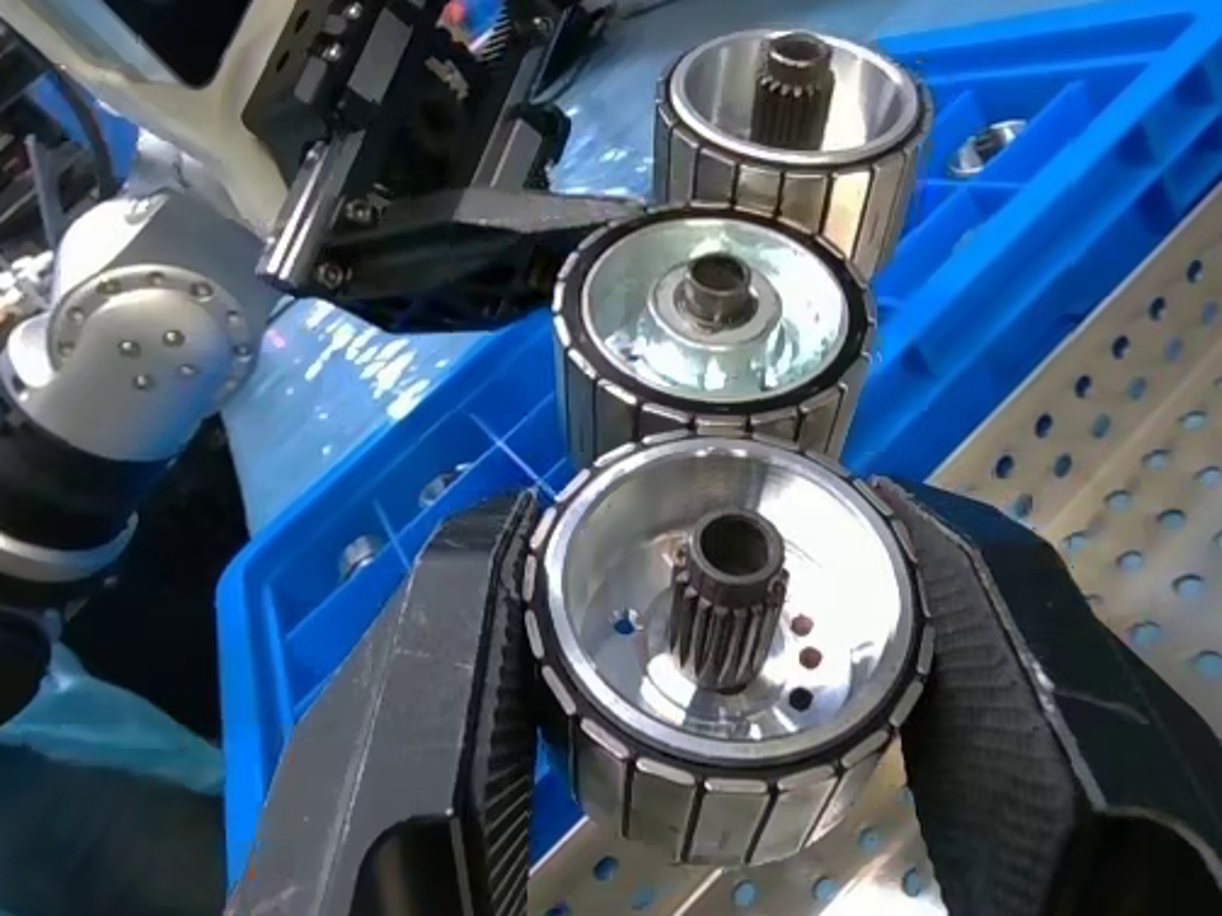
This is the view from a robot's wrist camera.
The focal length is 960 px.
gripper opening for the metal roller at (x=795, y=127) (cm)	3.5
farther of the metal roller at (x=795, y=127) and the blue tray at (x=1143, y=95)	blue tray
